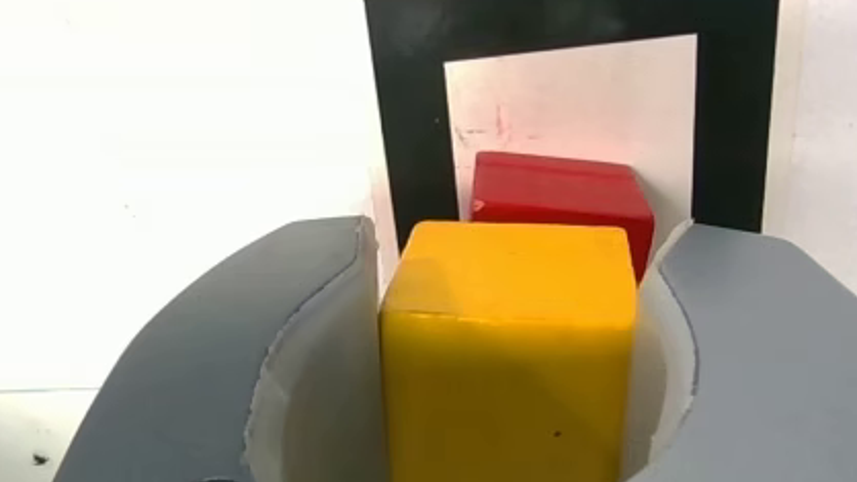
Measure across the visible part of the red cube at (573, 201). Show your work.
Real size ≈ 4.7 cm
Edge pixels: (474, 166), (654, 230)
Size in the image = √((654 − 474)² + (230 − 166)²) = 191 px
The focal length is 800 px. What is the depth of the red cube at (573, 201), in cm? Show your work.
Distance from the camera = focal length × real size / size in the image = 800 × 4.7 / 191 = 19.7 cm
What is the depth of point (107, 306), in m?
0.249
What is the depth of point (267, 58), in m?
0.208
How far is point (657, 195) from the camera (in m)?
0.211
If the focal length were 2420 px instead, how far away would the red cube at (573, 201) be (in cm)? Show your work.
Distance from the camera = focal length × real size / size in the image = 2420 × 4.7 / 191 = 59.5 cm
